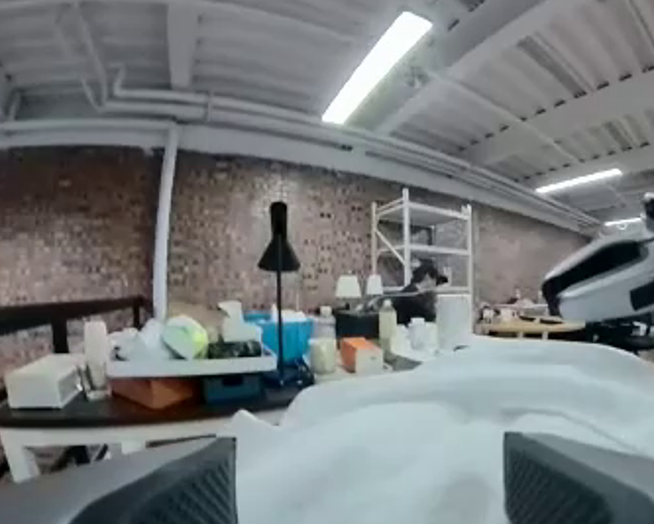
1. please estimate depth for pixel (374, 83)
Roughly 72.7 inches.
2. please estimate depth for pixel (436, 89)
Roughly 85.5 inches.
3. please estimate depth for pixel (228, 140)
Roughly 114.0 inches.
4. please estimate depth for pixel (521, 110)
Roughly 108.0 inches.
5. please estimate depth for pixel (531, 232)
Roughly 180.5 inches.
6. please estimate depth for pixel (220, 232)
Roughly 111.0 inches.
